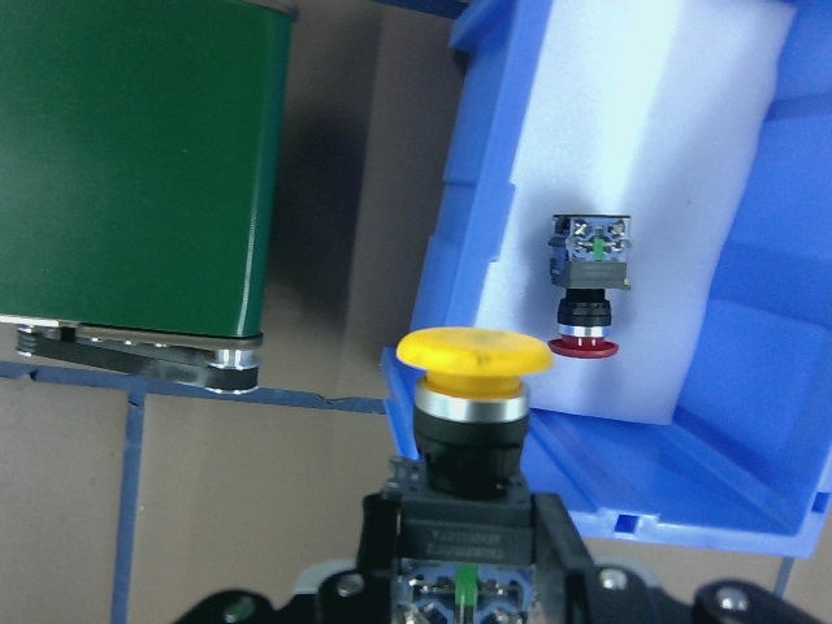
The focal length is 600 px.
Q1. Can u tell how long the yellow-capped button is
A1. 3.9 centimeters

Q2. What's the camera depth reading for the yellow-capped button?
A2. 15.2 centimeters

